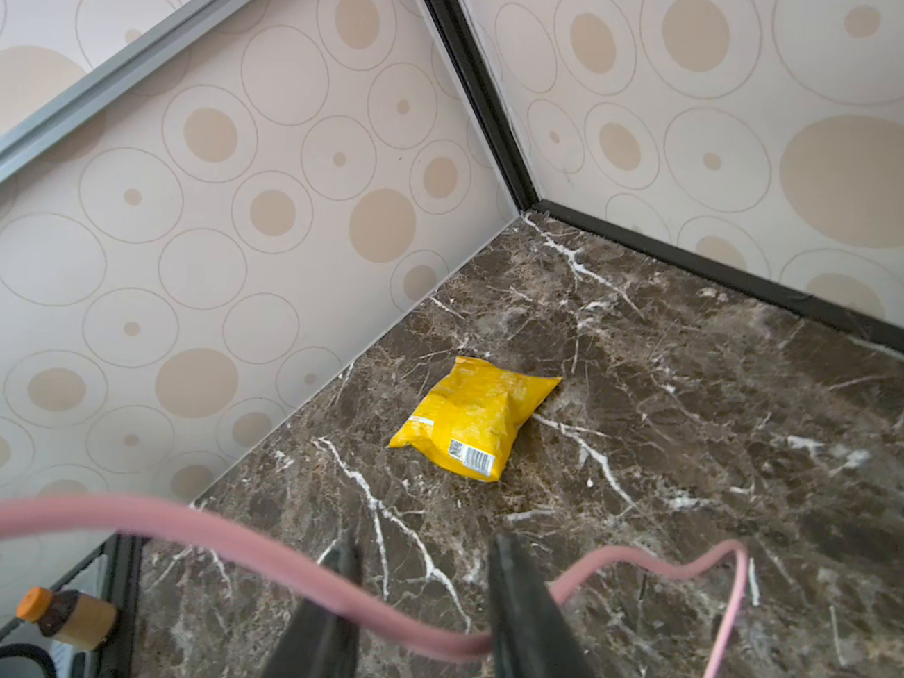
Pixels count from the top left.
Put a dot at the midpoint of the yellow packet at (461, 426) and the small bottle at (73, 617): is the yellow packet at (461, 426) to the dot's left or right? Right.
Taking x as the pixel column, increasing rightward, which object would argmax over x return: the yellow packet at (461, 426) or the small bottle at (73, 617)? The yellow packet.
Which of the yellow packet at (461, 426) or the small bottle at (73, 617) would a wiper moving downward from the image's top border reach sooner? The yellow packet.
